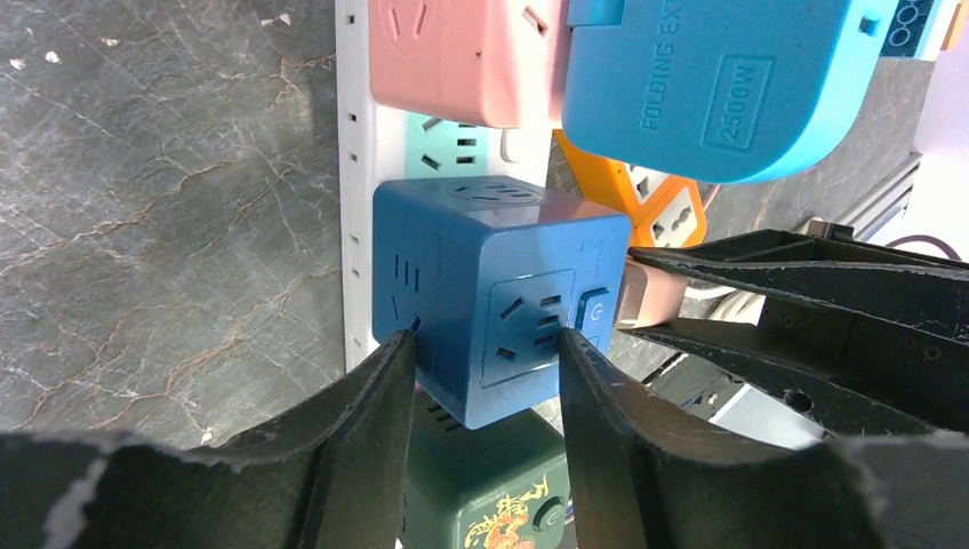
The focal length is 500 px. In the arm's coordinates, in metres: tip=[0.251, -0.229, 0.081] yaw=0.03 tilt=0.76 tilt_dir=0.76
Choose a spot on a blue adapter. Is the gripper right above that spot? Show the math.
Blue adapter: at (499, 252)
Going straight down, the gripper lands at: (485, 337)
Error right in the picture ≈ -0.006 m (measured in the arm's xy plane; from this camera angle, the point appears right of the landing spot)
Error up in the picture ≈ 0.034 m
Picture right, in the arm's axes = (cos(yaw), sin(yaw)) = (cos(0.03), sin(0.03)) = (1.000, 0.030)
Picture up, in the arm's axes = (-sin(yaw), cos(yaw)) = (-0.030, 1.000)
Move = error right * picture right + error up * picture up = -0.006 * (1.000, 0.030) + 0.034 * (-0.030, 1.000) = (-0.007, 0.034) m
New position = tip + move = (0.251, -0.229) + (-0.007, 0.034) = (0.244, -0.195) m
Distance to move = sqrt((-0.007)^2 + 0.034^2) = 0.035 m
Lined up (within 0.02 m)? 0.035 >= 0.02, so no
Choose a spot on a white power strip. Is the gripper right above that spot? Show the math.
White power strip: at (371, 122)
Going straight down, the gripper lands at: (485, 337)
Error right in the picture ≈ -0.011 m
Error up in the picture ≈ 0.060 m
Picture right, in the arm's axes = (cos(yaw), sin(yaw)) = (cos(0.03), sin(0.03)) = (1.000, 0.030)
Picture up, in the arm's axes = (-sin(yaw), cos(yaw)) = (-0.030, 1.000)
Move = error right * picture right + error up * picture up = -0.011 * (1.000, 0.030) + 0.060 * (-0.030, 1.000) = (-0.013, 0.060) m
New position = tip + move = (0.251, -0.229) + (-0.013, 0.060) = (0.238, -0.169) m
Distance to move = sqrt((-0.013)^2 + 0.060^2) = 0.061 m
Lined up (within 0.02 m)? 0.061 >= 0.02, so no
